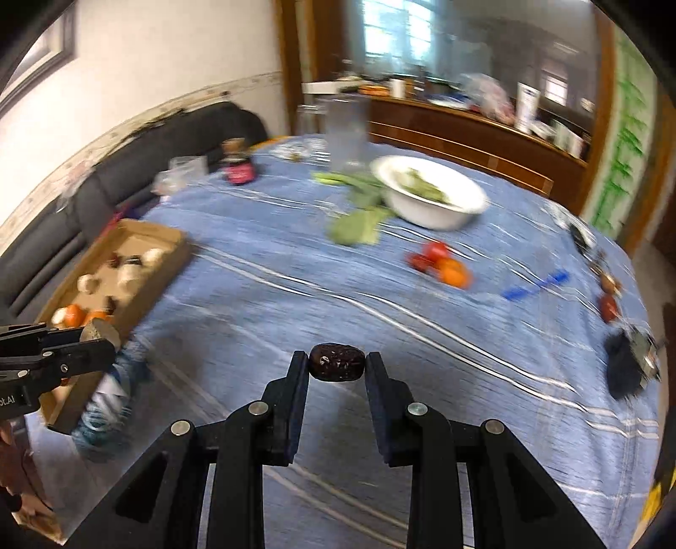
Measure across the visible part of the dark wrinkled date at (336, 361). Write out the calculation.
Real span ≈ 1.8 cm
Opposite edges: (335, 382), (338, 343)
Span in the image = √((338 − 335)² + (382 − 343)²) = 39 px
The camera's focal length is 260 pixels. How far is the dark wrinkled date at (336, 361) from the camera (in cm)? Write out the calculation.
Depth = focal length × real span / span in the image = 260 × 1.8 / 39 = 12.0 cm
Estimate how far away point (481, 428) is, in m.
0.066
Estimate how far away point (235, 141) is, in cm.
38.5
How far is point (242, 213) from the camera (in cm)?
36.6
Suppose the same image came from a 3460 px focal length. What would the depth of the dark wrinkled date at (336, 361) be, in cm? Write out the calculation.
Depth = focal length × real span / span in the image = 3460 × 1.8 / 39 = 159.7 cm
